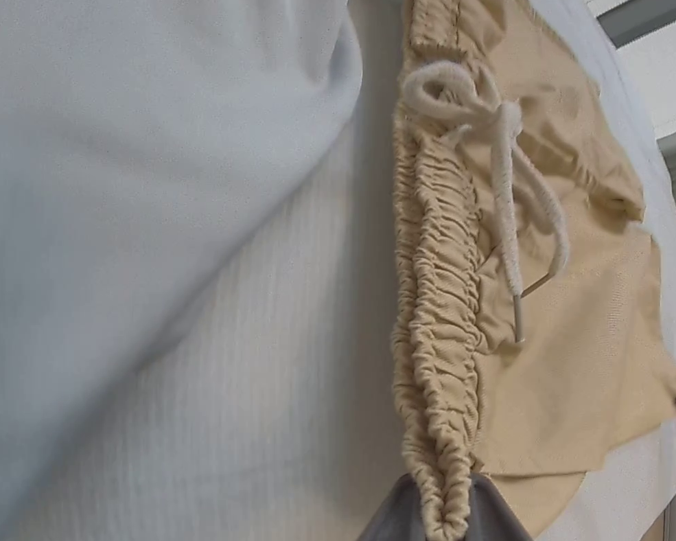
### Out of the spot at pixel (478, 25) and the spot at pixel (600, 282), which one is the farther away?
the spot at pixel (600, 282)

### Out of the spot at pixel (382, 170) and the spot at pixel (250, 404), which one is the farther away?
the spot at pixel (382, 170)

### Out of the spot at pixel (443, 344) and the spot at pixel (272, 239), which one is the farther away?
the spot at pixel (272, 239)

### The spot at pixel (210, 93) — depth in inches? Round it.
roughly 3 inches

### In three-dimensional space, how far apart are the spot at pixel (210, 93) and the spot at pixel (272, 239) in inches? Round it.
roughly 2 inches

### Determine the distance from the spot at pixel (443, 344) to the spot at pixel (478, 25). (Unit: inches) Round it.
roughly 7 inches

